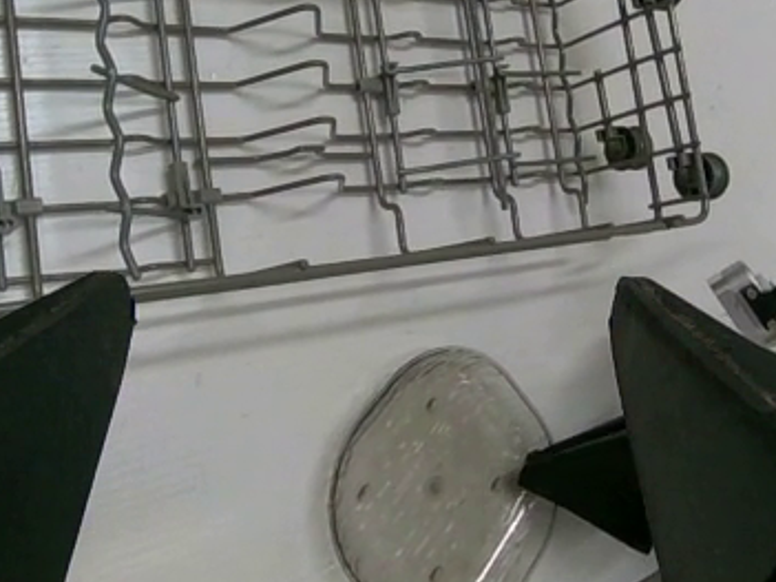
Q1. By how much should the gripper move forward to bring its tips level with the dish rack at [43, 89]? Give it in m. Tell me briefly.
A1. 0.21 metres or so.

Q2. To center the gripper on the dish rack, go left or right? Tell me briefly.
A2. Left!

